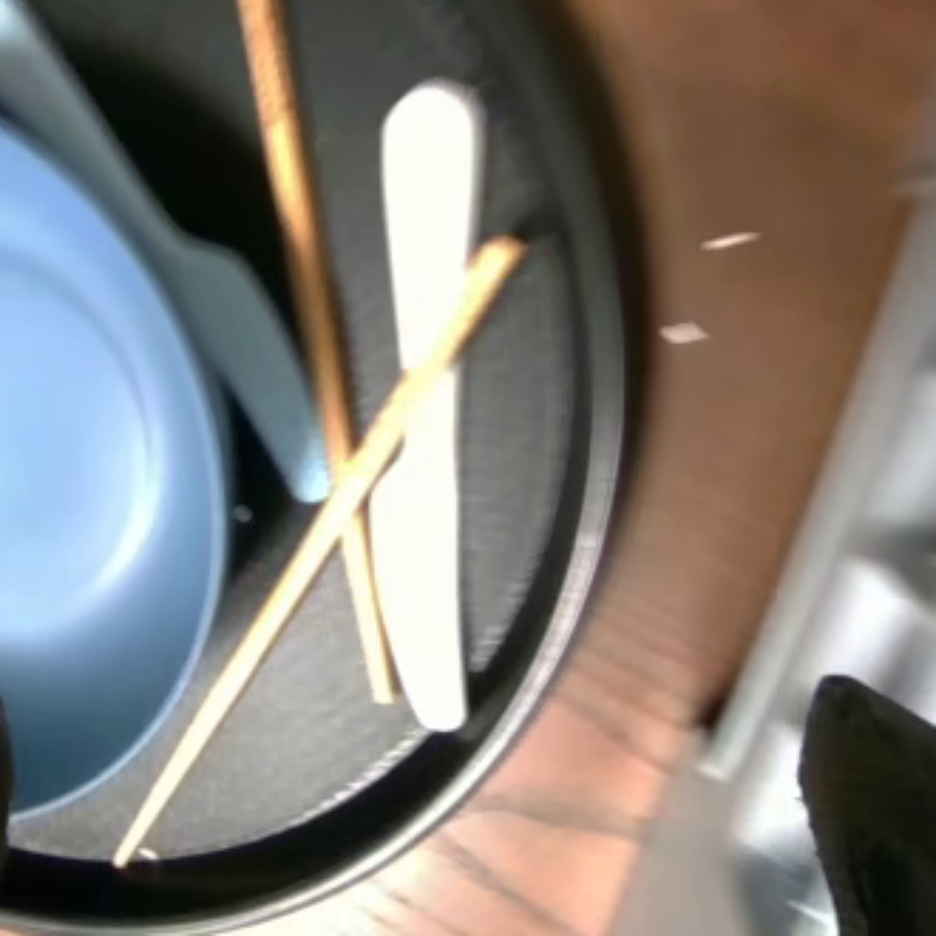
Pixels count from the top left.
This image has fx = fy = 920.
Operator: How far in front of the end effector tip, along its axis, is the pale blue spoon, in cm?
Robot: Approx. 17.6 cm.
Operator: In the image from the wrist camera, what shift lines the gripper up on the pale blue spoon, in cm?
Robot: Move 7.7 cm left and 2.3 cm up to align with the pale blue spoon.
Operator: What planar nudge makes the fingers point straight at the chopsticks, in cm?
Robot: The move is 2.4 cm left and 0.4 cm up.
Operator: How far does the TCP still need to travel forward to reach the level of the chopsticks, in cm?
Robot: About 16.1 cm.
